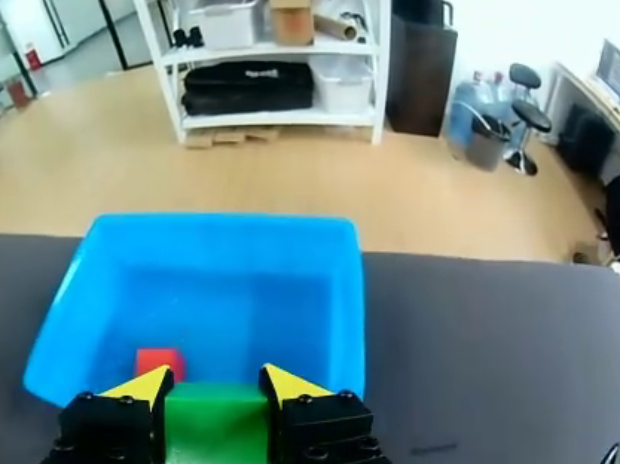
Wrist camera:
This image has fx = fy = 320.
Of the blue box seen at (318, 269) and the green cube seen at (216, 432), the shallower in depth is the green cube.
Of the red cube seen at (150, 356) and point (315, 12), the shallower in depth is the red cube seen at (150, 356).
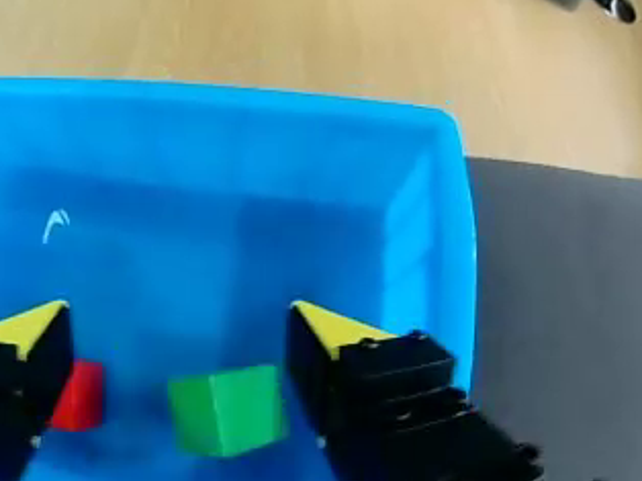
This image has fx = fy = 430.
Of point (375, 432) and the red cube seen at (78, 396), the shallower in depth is point (375, 432).
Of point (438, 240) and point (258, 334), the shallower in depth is point (438, 240).
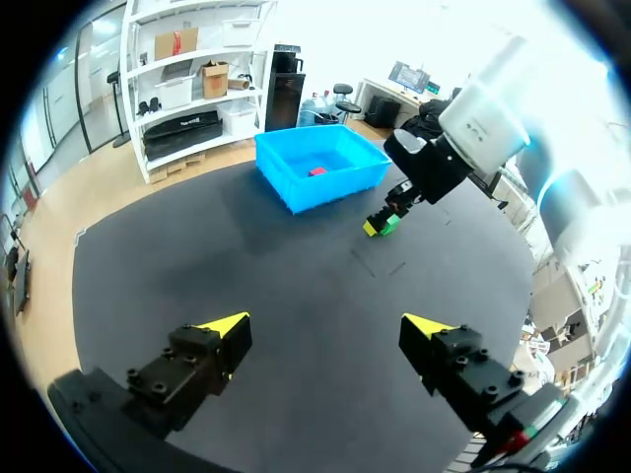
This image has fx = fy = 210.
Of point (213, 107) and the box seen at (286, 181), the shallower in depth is the box seen at (286, 181).
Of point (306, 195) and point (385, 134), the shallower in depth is point (306, 195).
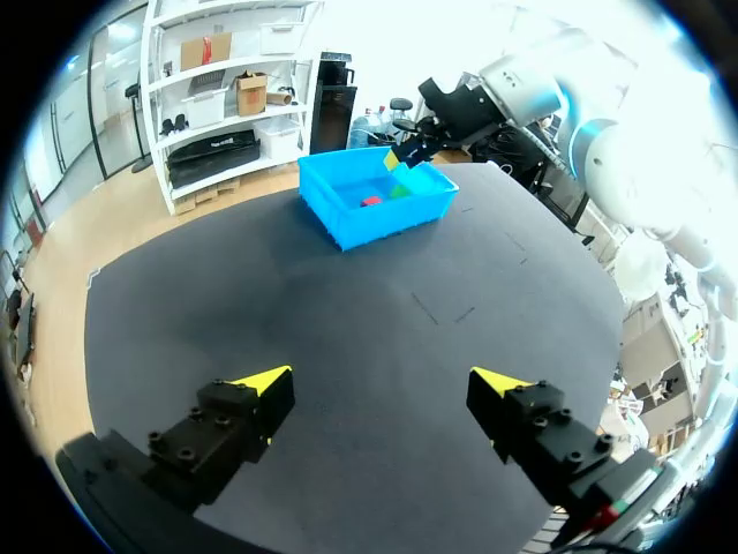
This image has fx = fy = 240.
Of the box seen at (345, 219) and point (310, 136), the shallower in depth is the box seen at (345, 219).
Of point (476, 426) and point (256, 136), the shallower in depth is point (476, 426).
